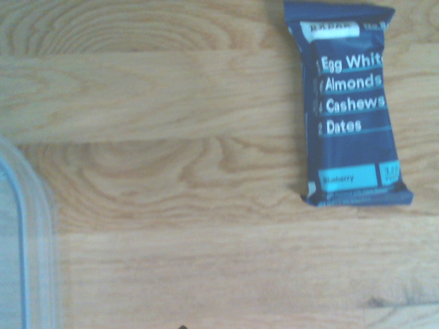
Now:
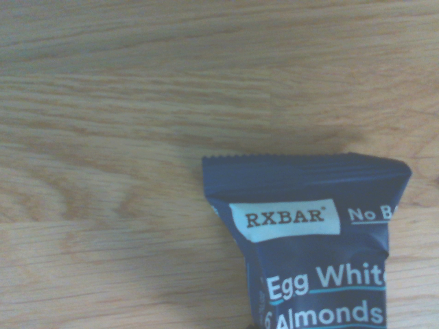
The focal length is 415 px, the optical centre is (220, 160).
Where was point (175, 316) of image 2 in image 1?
[295, 107]
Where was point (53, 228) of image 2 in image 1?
[224, 54]
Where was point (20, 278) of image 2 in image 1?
[204, 83]
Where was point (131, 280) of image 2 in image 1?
[269, 85]
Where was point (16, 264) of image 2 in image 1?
[202, 75]
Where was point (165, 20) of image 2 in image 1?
out of view
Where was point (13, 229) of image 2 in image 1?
[201, 54]
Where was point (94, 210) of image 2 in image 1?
[247, 44]
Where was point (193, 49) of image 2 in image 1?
out of view
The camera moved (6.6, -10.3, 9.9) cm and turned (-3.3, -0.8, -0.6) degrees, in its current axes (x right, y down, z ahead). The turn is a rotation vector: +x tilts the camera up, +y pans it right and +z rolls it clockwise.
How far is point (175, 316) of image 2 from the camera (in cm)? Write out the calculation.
Match in image 1: (295, 107)
Lens distortion: small
Without the rotation = (295, 107) rotated by (3.3, 0.8, 0.6) degrees = (302, 83)
Shift in y = 83 - 316 = -233 px
Pixels from centre = 83 - 160 = -77 px
Depth = (focal length * move down - pixels from centre * move ahead) / shift = (415 * (-10.3) - (-77) * 9.9) / (-233) = (-4274.5 - (-762.3)) / (-233) = -3512.2 / (-233) = 15.1 cm
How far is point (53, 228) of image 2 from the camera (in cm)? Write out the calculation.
Match in image 1: (224, 54)
Lens distortion: small
Without the rotation = (224, 54) rotated by (3.3, 0.8, 0.6) degrees = (231, 28)
Shift in y = 28 - 228 = -200 px
Pixels from centre = 28 - 160 = -132 px
Depth = (focal length * move down - pixels from centre * move ahead) / shift = (415 * (-10.3) - (-132) * 9.9) / (-200) = (-4274.5 - (-1306.8)) / (-200) = -2967.7 / (-200) = 14.8 cm
